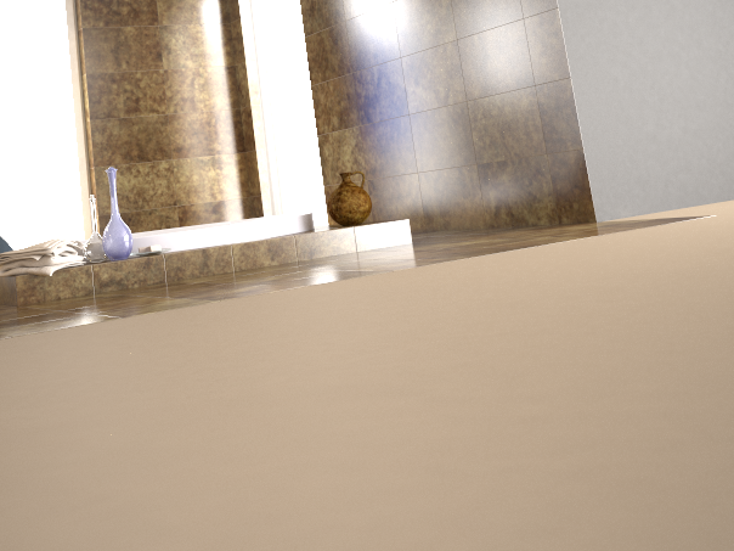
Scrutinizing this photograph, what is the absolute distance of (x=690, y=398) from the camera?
137 cm

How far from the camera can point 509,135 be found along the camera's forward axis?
5.75m

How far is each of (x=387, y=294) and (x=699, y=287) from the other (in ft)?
3.07

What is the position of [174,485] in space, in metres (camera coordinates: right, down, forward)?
(-0.21, 0.22, 1.24)

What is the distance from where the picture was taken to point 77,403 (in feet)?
6.12

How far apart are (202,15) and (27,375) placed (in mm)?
6462

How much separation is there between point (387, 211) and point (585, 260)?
11.8 ft

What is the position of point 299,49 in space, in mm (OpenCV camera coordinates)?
(-531, -1776, 8359)

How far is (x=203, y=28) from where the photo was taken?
328 inches

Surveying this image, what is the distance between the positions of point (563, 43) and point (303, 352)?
357 cm

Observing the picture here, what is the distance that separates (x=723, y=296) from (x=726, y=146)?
154 inches

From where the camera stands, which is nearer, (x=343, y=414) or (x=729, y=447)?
(x=729, y=447)

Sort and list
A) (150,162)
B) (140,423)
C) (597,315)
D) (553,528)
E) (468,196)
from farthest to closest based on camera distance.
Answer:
(150,162) > (468,196) > (597,315) > (140,423) > (553,528)

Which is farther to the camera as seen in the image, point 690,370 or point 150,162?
point 150,162

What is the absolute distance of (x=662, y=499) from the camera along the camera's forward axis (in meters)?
1.00

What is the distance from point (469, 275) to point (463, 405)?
1877mm

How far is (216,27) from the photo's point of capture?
8.39m

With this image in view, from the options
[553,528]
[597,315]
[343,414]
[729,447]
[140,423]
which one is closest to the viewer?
[553,528]

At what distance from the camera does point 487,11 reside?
5.71 meters

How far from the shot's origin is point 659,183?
556 centimetres

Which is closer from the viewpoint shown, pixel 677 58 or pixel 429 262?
pixel 429 262

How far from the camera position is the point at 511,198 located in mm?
5844

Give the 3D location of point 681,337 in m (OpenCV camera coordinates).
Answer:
(0.50, 0.09, 1.79)
